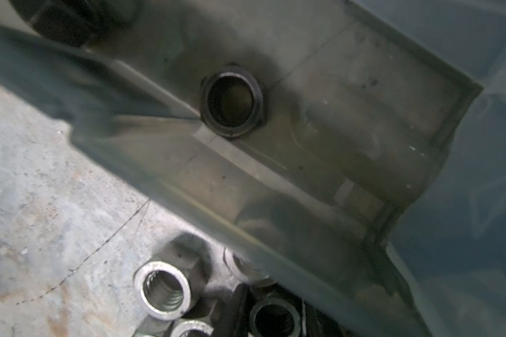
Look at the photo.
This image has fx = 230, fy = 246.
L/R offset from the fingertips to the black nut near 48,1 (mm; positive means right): -63
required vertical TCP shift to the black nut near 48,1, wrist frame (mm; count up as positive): 96
